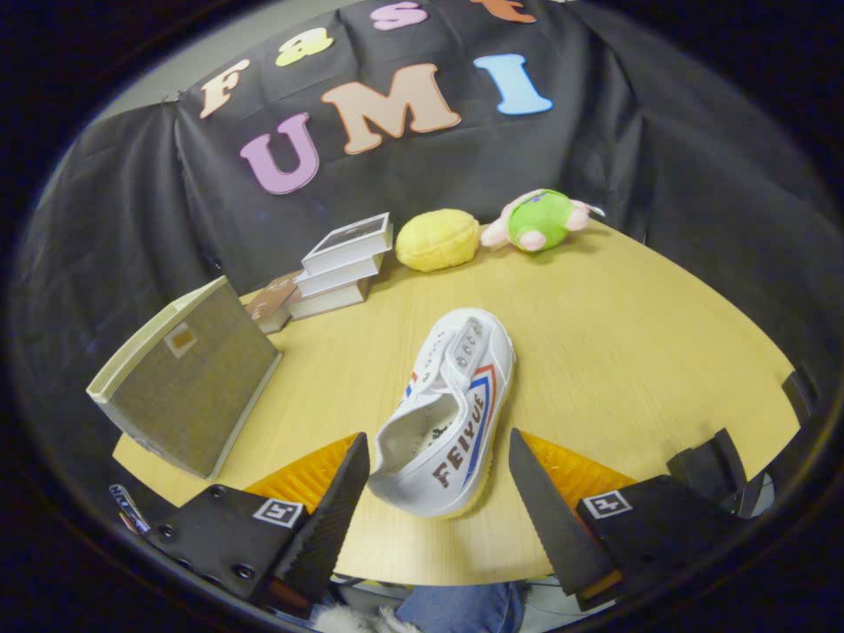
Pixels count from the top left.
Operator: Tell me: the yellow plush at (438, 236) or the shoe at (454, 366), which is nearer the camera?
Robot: the shoe
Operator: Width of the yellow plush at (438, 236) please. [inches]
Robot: about 6.4 inches
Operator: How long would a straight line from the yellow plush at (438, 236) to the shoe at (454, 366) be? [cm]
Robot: about 36.5 centimeters
